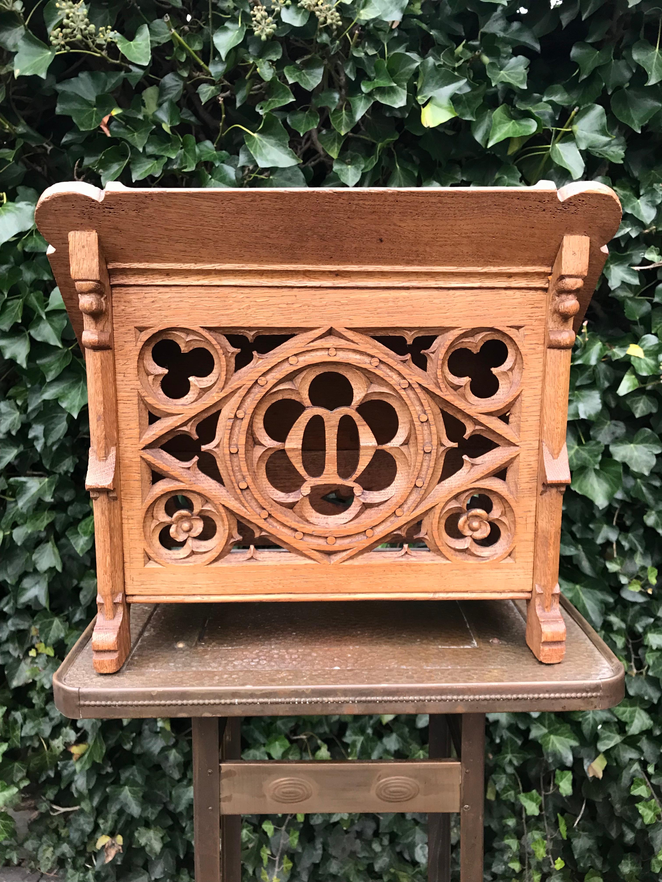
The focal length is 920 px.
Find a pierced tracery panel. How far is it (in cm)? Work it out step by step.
Position in the image: (328, 441)
Edge pixels: (143, 444), (516, 441)
Span in the image = √((516 - 143)² + (444 - 441)²) = 373 px
Physical span ≈ 29.5 cm
Depth = focal length × physical span / span in the image = 920 × 29.5 / 373 = 72.8 cm
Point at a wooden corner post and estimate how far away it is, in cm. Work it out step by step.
Position in the image: (101, 449)
Edge pixels: (90, 230), (111, 671)
Span in the image = √((111 - 90)² + (671 - 230)²) = 441 px
Physical span ≈ 33.2 cm
Depth = focal length × physical span / span in the image = 920 × 33.2 / 441 = 69.3 cm
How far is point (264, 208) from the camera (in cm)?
63.6
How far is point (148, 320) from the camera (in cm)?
69.1
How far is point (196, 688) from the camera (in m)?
0.677
